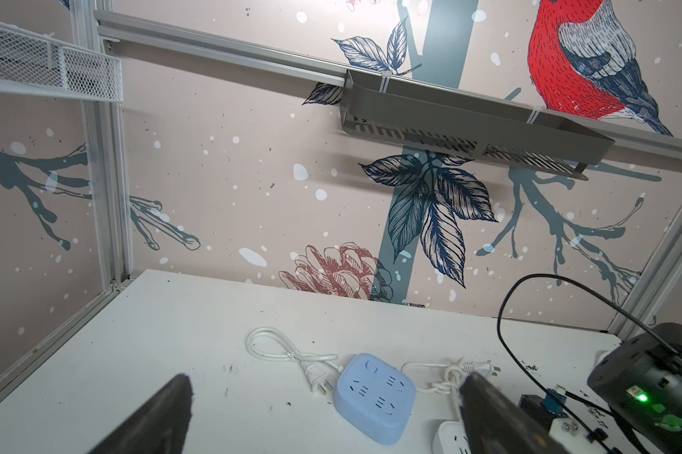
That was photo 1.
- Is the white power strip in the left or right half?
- Right.
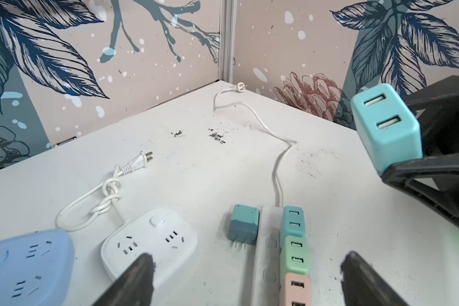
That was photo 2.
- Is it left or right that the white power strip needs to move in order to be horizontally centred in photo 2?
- Right.
